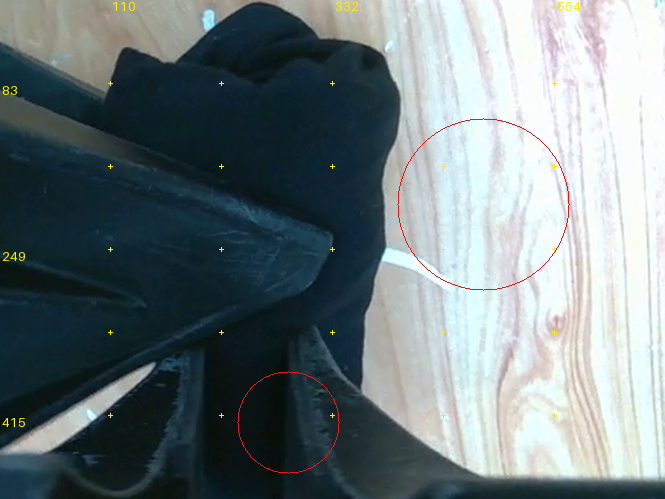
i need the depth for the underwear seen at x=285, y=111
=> About 4.4 inches.
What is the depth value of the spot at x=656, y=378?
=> I'd estimate 7.0 inches.
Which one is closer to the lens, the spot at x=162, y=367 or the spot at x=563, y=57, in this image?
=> It looks like the spot at x=162, y=367 is nearer.
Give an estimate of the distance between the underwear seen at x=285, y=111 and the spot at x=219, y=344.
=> 1.7 inches
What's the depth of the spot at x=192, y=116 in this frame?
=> 4.3 inches, roughly.
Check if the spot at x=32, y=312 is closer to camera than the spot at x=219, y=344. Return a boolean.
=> true
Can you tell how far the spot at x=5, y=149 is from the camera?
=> Approximately 3.3 inches.
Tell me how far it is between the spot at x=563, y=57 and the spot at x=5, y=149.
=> 4.5 inches or so.
